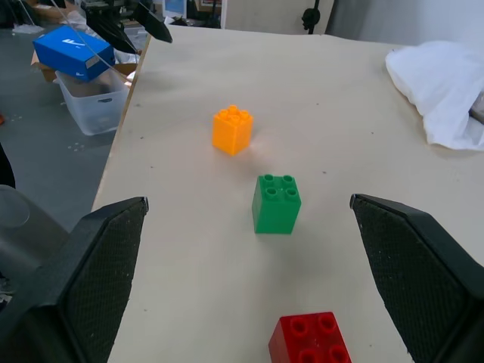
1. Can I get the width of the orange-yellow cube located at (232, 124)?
About 40 mm across.
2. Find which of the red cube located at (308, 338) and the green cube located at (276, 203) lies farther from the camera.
The green cube is further away.
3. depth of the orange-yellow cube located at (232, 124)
That's 302 mm.
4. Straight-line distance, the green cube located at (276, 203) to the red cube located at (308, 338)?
Somewhere around 97 mm.
